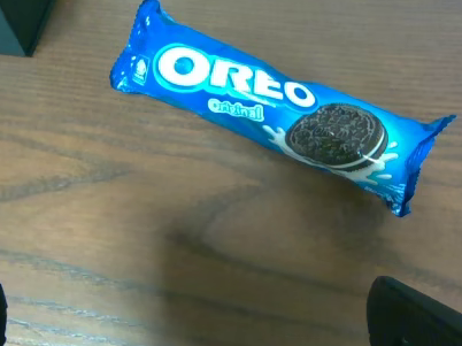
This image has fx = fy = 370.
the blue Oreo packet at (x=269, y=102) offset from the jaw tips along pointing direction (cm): 11.8
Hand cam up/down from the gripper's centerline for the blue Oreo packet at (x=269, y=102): up
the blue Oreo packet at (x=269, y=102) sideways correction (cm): 4.5 to the right
